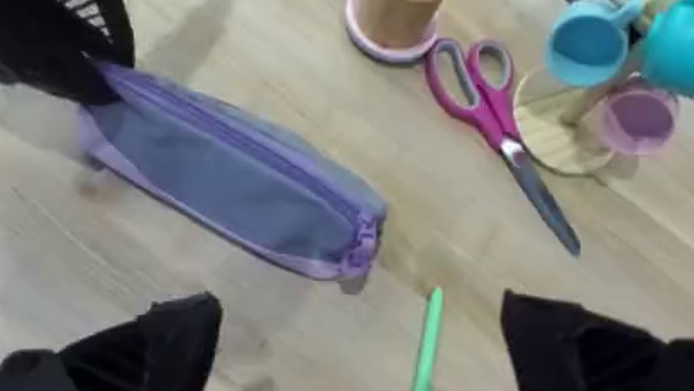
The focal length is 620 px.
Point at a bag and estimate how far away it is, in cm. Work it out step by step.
Location: (224, 165)
Opposite edges: (110, 103), (376, 249)
Size in the image = √((376 - 110)² + (249 - 103)²) = 303 px
True size ≈ 18.5 cm
Depth = focal length × true size / size in the image = 620 × 18.5 / 303 = 37.9 cm
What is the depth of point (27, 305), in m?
0.41
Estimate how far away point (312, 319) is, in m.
0.44
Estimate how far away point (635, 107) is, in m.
0.46
